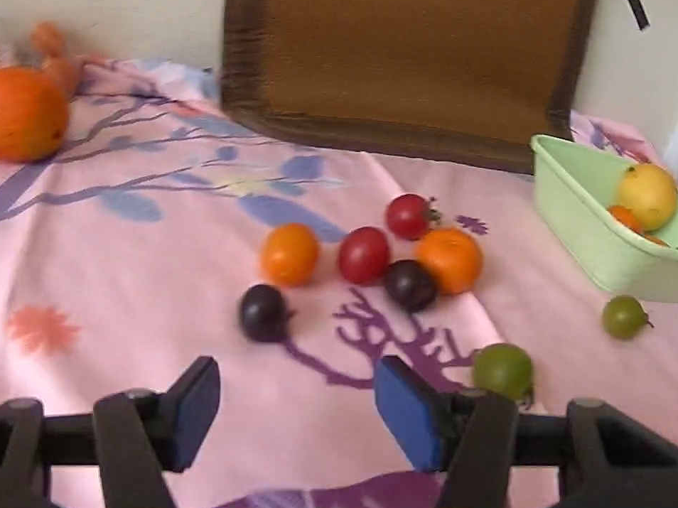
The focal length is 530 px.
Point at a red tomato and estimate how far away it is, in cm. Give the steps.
Position in the image: (364, 251)
Endpoints: (364, 227), (364, 284)
Size in the image = 284 − 227 = 57 px
Real size ≈ 3.0 cm
Distance from the camera = focal length × real size / size in the image = 530 × 3.0 / 57 = 27.9 cm
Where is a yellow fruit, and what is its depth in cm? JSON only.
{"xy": [649, 194], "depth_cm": 39.2}
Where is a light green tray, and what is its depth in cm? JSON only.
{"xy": [621, 254], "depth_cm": 30.6}
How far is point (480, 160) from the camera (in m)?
0.481
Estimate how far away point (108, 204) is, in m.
0.295
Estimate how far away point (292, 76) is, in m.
0.483
